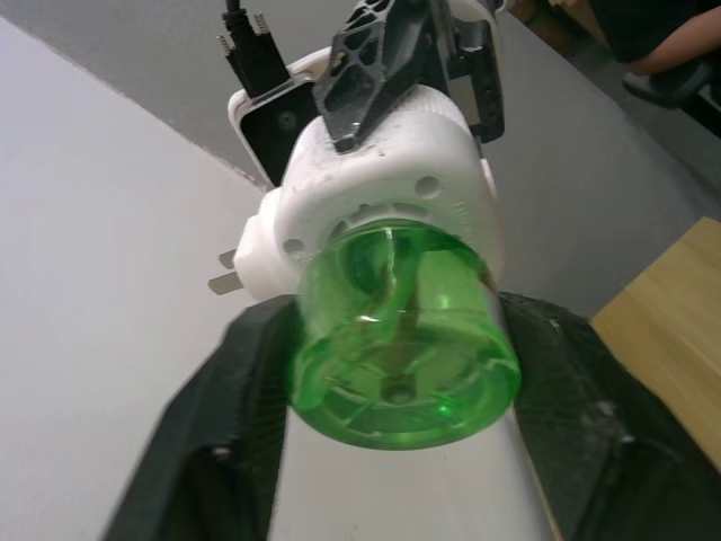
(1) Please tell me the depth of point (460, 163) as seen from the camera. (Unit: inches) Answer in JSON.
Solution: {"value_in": 3.8}
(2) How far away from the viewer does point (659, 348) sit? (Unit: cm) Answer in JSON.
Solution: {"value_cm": 43.0}
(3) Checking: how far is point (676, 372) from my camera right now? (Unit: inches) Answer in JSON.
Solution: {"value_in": 15.7}
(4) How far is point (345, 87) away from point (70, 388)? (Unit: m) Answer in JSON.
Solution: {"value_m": 0.268}
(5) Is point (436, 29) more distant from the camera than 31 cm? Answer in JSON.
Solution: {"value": false}
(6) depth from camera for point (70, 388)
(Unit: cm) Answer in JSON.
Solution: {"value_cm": 27.3}
